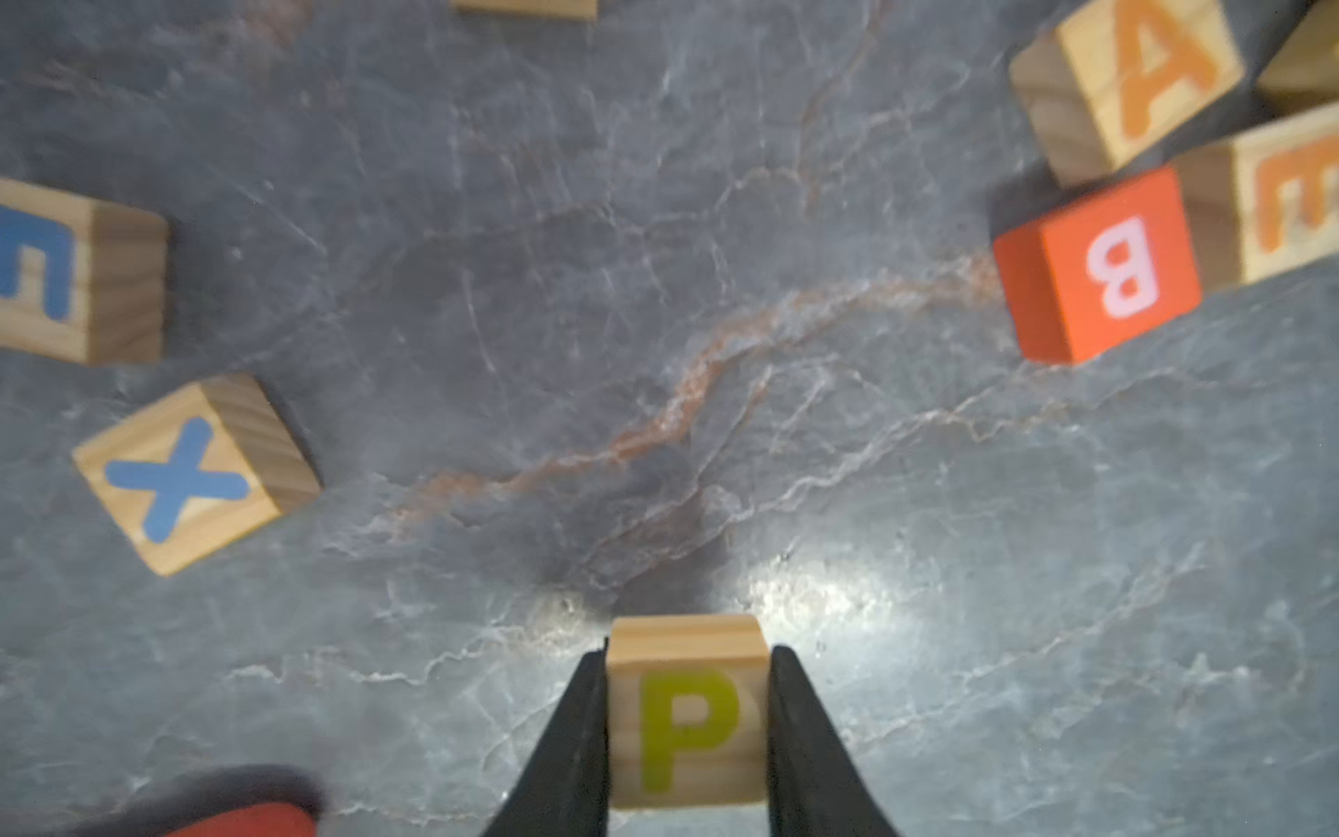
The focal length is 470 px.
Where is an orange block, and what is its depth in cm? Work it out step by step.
Location: (1099, 274)
Edges: (1074, 203), (1130, 338)
Size in the image = √((1130 - 1074)² + (338 - 203)²) = 146 px
Physical size ≈ 3.0 cm
Depth = focal length · physical size / size in the image = 470 · 3.0 / 146 = 9.7 cm
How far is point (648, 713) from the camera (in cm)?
8.3
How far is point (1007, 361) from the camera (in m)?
0.114
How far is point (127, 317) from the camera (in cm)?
9.6
